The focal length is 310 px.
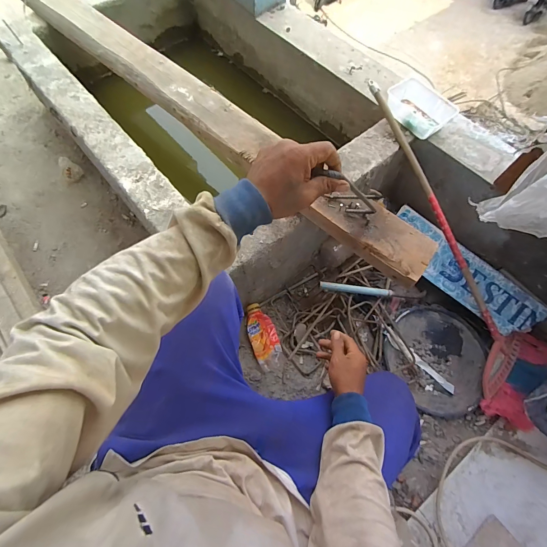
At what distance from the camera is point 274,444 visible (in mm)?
510

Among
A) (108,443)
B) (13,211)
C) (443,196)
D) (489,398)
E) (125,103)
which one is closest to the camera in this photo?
(108,443)

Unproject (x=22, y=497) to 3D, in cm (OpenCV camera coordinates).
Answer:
(-15.9, 14.2, 19.6)

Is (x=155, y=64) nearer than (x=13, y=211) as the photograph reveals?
Yes

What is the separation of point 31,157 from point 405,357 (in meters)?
1.461

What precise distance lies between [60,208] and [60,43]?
22.02 inches

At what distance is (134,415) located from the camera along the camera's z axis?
1.545ft

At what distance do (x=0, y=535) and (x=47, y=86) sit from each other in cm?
110.3

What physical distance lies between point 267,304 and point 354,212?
402 mm

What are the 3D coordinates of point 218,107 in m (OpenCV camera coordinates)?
(-0.141, -0.422, 0.789)

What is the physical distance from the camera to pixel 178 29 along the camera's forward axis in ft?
4.170

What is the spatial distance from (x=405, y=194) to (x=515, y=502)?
33.58 inches

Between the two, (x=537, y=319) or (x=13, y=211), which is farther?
(x=13, y=211)

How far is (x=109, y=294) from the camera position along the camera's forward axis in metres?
0.306

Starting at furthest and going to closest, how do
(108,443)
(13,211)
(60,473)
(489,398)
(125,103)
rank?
(125,103) > (13,211) > (489,398) > (108,443) > (60,473)

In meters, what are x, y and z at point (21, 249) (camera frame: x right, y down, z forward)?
(-0.816, -0.078, 1.003)

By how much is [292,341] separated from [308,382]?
115mm

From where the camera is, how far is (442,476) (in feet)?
2.480

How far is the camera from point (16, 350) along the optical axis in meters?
0.261

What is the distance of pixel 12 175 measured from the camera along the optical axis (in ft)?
3.689

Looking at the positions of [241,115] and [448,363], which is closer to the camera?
[241,115]

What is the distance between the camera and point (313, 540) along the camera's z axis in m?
0.428

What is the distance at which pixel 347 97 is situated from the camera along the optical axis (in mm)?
948
